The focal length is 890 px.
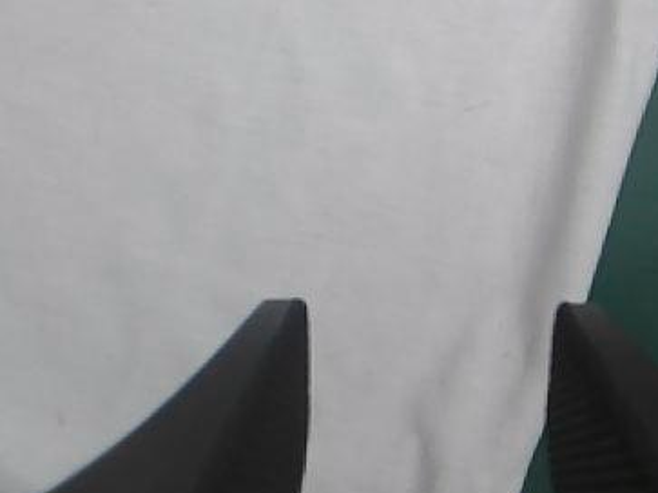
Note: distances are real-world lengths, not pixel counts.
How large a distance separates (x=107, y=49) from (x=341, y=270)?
0.349 feet

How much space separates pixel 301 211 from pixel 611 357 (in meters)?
0.18

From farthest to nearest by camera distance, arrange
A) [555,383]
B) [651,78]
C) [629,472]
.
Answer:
[651,78] > [555,383] > [629,472]

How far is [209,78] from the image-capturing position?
0.28 m

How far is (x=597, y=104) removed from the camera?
253mm

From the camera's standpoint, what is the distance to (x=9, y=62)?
0.995 ft

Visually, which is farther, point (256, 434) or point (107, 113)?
point (107, 113)

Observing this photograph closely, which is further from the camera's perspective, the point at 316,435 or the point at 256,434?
the point at 316,435

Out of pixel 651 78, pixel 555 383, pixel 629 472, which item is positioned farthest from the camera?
pixel 651 78

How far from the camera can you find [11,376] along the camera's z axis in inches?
11.80

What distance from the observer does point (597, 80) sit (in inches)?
9.97

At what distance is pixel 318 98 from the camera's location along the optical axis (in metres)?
0.27

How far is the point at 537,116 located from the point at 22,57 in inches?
6.67

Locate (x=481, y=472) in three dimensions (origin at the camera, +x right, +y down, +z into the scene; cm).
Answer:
(4.3, 6.3, 26.0)

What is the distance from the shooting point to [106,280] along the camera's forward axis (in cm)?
29.2

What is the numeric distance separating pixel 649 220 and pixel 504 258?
0.04 m

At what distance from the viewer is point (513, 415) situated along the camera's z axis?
0.26 m

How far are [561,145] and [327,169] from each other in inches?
2.77

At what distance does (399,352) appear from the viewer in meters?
0.27

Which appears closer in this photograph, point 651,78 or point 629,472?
point 629,472

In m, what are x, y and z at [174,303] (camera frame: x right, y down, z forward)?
(-0.047, 0.017, 0.286)

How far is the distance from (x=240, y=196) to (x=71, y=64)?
0.07 meters

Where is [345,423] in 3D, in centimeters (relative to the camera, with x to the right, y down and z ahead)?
(0.5, 5.1, 27.1)
